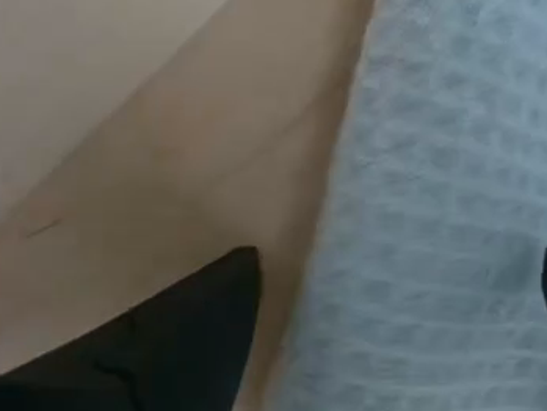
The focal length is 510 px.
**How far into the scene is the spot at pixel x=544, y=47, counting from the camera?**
about 0.097m

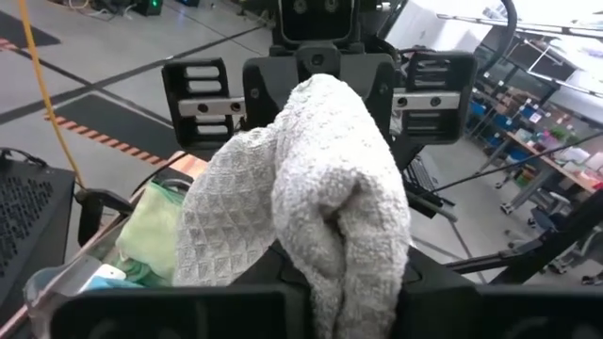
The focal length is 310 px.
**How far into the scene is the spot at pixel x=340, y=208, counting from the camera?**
about 0.069m

